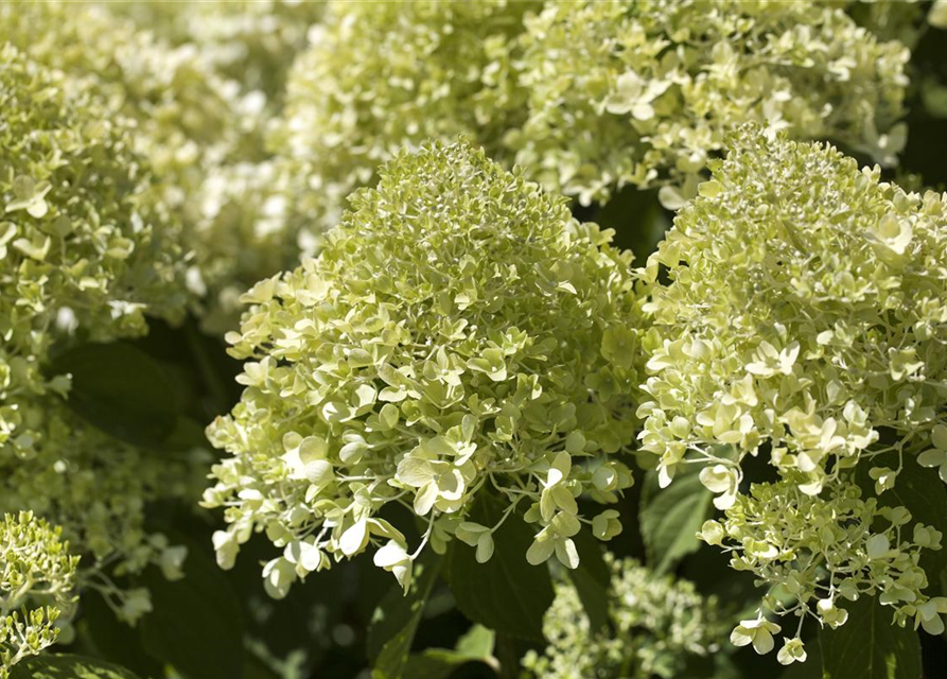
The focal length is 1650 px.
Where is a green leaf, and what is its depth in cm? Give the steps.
Position in the image: (501, 577)
Edges: (476, 502), (521, 638)
Span in pixels = √((521 − 476)² + (638 − 502)²) = 143 px
Physical span ≈ 5.6 cm
Distance from the camera = focal length × physical span ÷ span in pixels = 1650 × 5.6 ÷ 143 = 64.6 cm
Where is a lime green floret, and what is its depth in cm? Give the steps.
Position in the image: (431, 375)
Edges: (217, 546), (609, 234)
Span in pixels = √((609 − 217)² + (546 − 234)²) = 501 px
Physical span ≈ 17.6 cm
Distance from the camera = focal length × physical span ÷ span in pixels = 1650 × 17.6 ÷ 501 = 58.0 cm
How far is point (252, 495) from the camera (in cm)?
60.3
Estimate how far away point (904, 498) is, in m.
0.574
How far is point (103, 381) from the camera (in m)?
0.711
